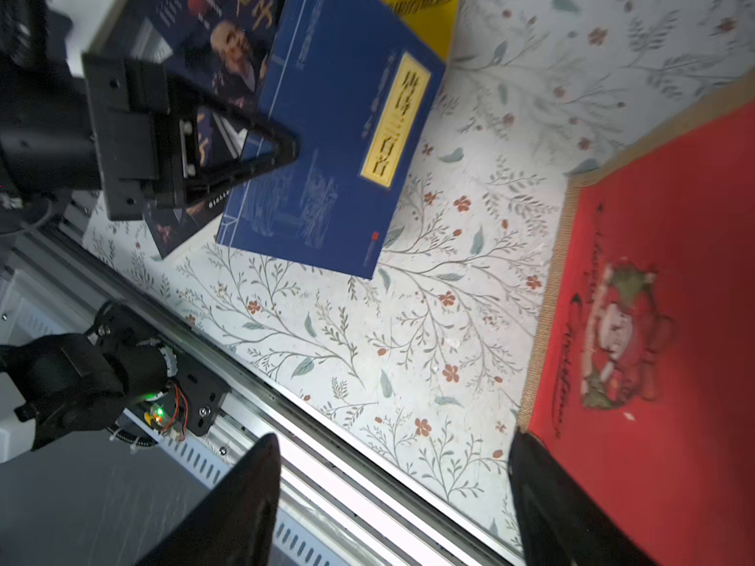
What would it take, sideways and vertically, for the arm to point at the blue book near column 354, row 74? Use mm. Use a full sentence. Aiming the tool tip at the blue book near column 354, row 74 without moving forward requires 36 millimeters to the left and 97 millimeters up.
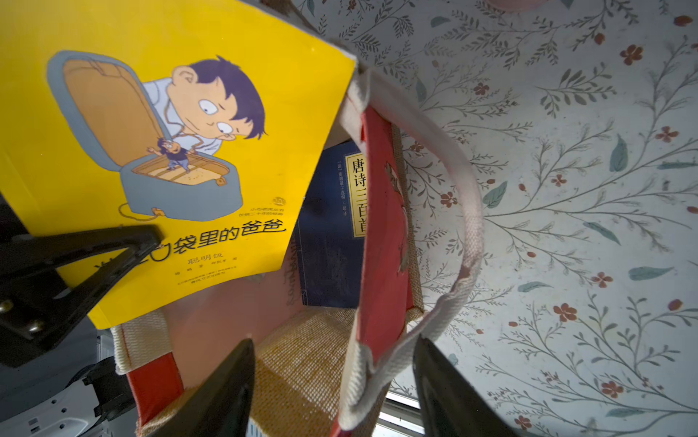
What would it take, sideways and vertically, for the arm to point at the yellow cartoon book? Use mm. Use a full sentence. Aiming the tool tip at the yellow cartoon book without moving forward requires 83 millimeters to the left and 79 millimeters up.
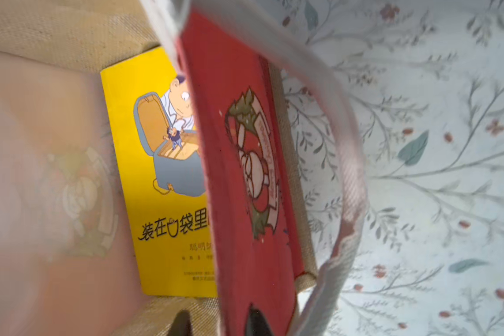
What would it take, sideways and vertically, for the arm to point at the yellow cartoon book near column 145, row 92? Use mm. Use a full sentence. Aiming the tool tip at the yellow cartoon book without moving forward requires 70 millimeters to the left and 21 millimeters up.
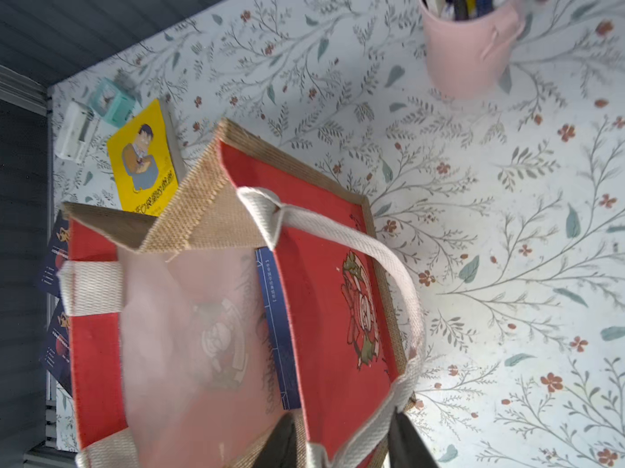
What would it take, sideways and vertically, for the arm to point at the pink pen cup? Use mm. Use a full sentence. Aiming the tool tip at the pink pen cup without moving forward requires 110 millimeters to the right and 131 millimeters up.
